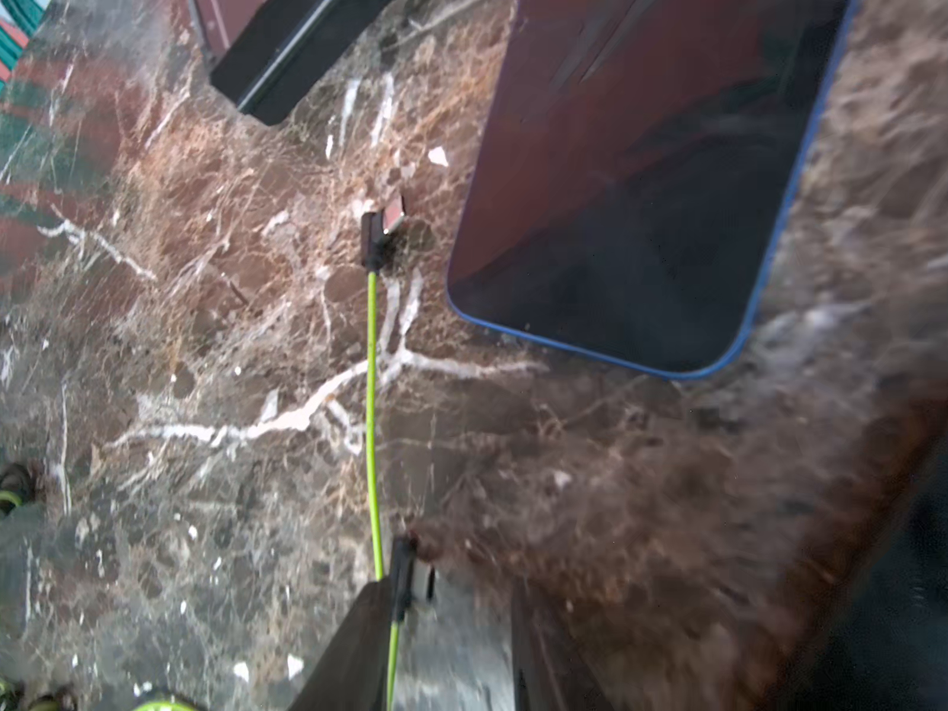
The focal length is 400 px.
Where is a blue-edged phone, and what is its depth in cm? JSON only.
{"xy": [653, 124], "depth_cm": 9.1}
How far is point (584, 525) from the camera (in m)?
0.10
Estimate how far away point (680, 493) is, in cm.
8.8
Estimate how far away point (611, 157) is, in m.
0.10
